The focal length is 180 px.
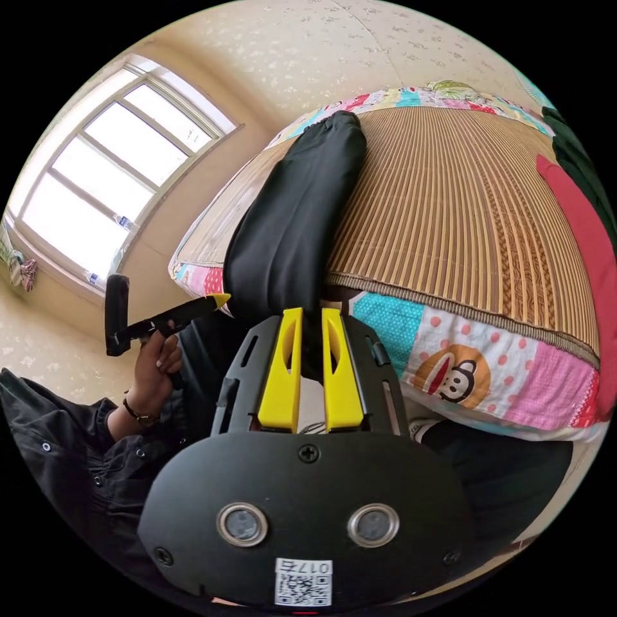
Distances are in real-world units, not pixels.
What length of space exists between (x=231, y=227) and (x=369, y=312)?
0.452m

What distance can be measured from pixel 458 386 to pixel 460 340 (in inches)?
1.66

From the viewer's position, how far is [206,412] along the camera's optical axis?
25.7cm

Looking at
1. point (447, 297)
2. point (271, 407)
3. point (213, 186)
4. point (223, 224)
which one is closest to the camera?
point (271, 407)

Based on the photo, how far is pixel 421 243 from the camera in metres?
0.150

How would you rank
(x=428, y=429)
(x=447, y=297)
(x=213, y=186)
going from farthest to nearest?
(x=213, y=186), (x=428, y=429), (x=447, y=297)

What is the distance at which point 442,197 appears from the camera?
156mm

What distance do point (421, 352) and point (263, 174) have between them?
28.47 inches

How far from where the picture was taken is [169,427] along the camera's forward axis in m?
0.225

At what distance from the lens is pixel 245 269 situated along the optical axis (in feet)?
0.848

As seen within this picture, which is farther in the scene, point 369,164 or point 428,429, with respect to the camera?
point 428,429

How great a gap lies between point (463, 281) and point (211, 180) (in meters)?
1.605

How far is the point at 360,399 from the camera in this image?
6.5 centimetres

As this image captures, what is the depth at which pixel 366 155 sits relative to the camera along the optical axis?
26.5 cm

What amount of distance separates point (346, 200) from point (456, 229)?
139mm

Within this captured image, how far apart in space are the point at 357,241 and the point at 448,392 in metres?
0.177

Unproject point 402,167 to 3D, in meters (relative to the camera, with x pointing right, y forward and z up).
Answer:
(0.151, 0.206, 0.234)

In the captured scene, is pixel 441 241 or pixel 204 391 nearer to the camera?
pixel 441 241

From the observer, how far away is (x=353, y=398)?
6.6 cm

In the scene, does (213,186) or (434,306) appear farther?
(213,186)

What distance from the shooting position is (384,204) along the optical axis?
19.2 centimetres

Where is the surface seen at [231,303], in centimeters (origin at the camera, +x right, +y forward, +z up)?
(-12.4, 27.6, 1.8)

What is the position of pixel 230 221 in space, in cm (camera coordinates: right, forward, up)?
(-22.9, 46.3, 27.4)
